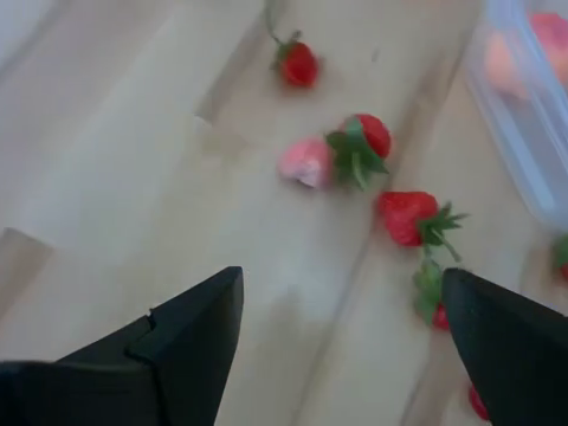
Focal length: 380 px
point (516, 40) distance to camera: 19 centimetres.
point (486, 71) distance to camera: 24 centimetres.
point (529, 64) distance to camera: 19 centimetres.
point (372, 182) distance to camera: 23 centimetres.
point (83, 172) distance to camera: 21 centimetres.
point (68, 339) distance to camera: 19 centimetres.
